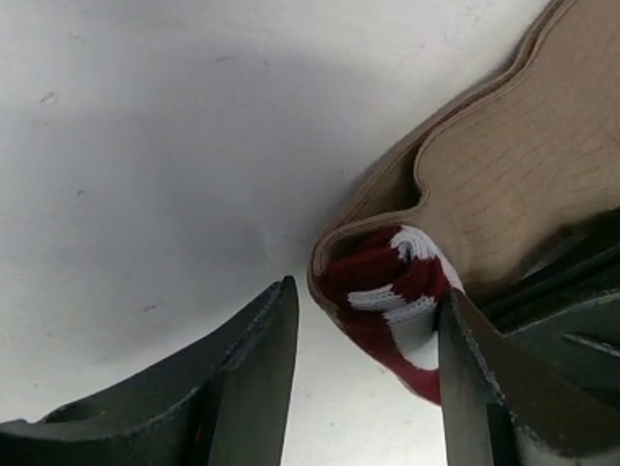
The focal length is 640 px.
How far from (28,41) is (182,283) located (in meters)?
0.062

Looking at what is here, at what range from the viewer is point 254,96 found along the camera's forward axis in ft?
0.426

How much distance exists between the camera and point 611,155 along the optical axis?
18.2 centimetres

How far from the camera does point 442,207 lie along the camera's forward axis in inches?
6.51

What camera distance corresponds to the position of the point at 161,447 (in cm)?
6.8

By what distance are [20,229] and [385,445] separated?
0.161 metres

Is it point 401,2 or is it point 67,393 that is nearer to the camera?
point 401,2

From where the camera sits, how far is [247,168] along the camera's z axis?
0.139m

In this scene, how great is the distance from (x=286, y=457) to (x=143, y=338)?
0.265 feet

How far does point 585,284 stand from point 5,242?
0.144 metres

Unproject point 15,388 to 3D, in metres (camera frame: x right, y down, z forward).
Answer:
(-0.063, 0.034, 0.146)

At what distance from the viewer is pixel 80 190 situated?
0.126 m

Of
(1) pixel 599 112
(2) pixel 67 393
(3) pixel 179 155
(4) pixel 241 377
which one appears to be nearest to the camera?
(4) pixel 241 377

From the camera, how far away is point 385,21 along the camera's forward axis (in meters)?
0.132

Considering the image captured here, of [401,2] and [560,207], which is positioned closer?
[401,2]

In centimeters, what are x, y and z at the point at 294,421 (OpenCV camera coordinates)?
(-0.4, 5.9, 20.2)

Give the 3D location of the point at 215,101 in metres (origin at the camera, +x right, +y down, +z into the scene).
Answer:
(-0.018, -0.026, 0.127)

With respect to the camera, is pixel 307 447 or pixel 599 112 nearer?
pixel 599 112

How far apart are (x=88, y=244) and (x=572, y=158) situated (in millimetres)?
130

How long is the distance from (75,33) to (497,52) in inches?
3.73

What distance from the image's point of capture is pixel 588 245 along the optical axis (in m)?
0.184

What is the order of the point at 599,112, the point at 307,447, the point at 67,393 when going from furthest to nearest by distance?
the point at 307,447 → the point at 599,112 → the point at 67,393

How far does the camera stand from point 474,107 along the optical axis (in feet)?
0.505
